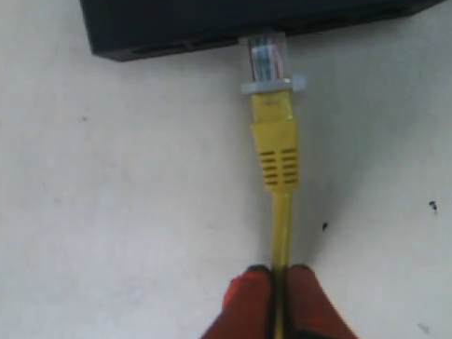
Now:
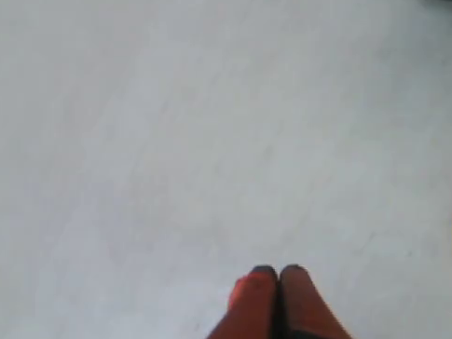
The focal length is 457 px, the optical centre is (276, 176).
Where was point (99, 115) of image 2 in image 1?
out of view
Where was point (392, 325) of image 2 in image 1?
out of view
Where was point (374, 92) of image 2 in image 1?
out of view
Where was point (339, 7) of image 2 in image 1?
out of view
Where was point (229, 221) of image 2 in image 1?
out of view
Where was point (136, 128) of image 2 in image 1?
out of view
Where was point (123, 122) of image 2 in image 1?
out of view
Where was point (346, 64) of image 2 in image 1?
out of view
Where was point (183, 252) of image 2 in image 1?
out of view
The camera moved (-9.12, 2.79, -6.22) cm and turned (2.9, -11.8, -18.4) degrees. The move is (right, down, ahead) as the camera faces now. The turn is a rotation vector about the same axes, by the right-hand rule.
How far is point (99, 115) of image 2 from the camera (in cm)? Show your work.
Match in image 1: out of view, so can't triangulate
Depth by eye ~ 22.4 cm
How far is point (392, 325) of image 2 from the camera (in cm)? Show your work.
Match in image 1: out of view, so can't triangulate
Depth by eye ~ 21.1 cm
